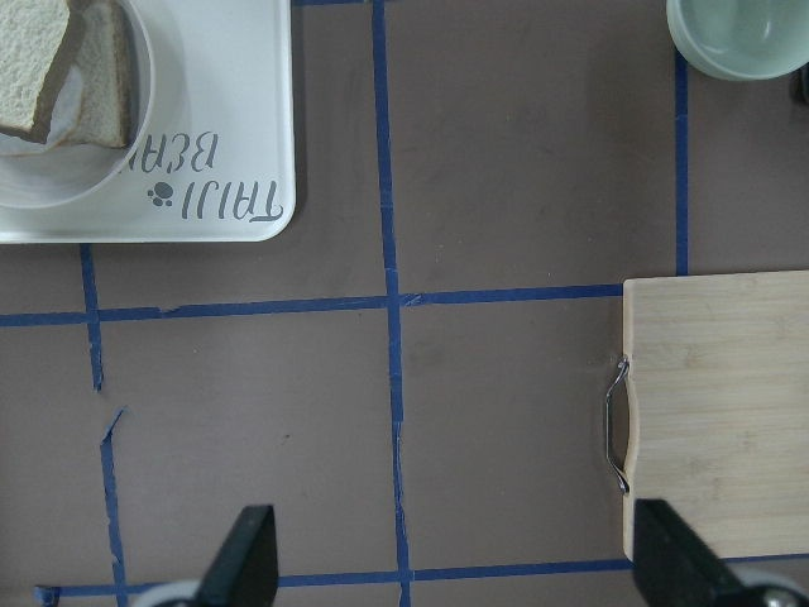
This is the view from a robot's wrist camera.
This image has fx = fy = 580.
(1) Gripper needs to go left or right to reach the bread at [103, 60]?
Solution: left
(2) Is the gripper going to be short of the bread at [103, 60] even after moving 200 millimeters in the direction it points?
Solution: yes
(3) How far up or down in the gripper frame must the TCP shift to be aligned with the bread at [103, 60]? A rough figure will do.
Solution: 212 millimeters up
